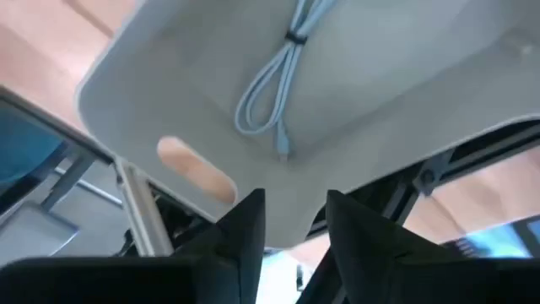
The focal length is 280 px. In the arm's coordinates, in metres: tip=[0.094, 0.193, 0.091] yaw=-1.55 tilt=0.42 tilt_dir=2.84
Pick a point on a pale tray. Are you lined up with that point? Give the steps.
Pale tray: at (405, 100)
Going straight down, the gripper lands at: (309, 78)
Offset right in the picture ≈ 0.063 m
Offset up in the picture ≈ -0.010 m
Picture right, in the arm's axes = (cos(yaw), sin(yaw)) = (cos(-1.55), sin(-1.55)) = (0.021, -1.000)
Picture up, in the arm's axes = (-sin(yaw), cos(yaw)) = (1.000, 0.021)
Move = offset right · picture right + offset up · picture up = 0.063 · (0.021, -1.000) + (-0.010) · (1.000, 0.021) = (-0.009, -0.063) m
New position = tip + move = (0.094, 0.193) + (-0.009, -0.063) = (0.085, 0.130) m
Length of the move = √((-0.009)² + (-0.063)²) = 0.064 m
Lined up (within 0.02 m)? 0.064 ≥ 0.02, so no
